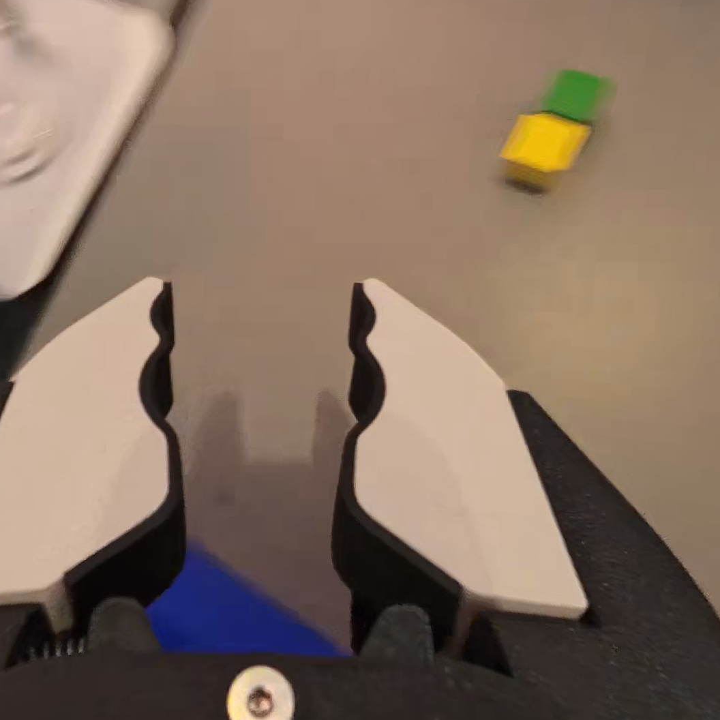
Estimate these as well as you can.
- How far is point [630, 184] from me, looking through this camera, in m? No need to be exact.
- Roughly 0.31 metres from the viewpoint.
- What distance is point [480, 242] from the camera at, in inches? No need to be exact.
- About 12 inches from the camera.
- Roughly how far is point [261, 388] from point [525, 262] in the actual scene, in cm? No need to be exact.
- I get 16 centimetres.
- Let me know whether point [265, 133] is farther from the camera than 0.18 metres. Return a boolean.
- true
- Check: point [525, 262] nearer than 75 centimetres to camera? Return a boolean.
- true
